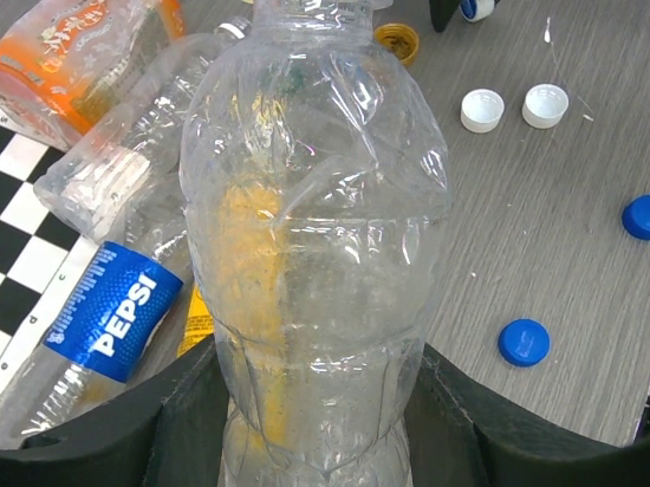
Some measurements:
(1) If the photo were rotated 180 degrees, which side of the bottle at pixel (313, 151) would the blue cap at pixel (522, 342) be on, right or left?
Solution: Left.
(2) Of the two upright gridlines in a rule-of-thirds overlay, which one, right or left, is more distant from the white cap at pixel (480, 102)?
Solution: Left.
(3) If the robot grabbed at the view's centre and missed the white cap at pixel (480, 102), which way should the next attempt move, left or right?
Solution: Right.
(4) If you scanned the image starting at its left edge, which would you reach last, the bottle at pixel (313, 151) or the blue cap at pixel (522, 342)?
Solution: The blue cap.
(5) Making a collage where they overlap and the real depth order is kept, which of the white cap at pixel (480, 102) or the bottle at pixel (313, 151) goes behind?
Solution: The white cap.
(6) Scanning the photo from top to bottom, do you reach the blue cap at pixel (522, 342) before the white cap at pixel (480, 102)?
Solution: No.
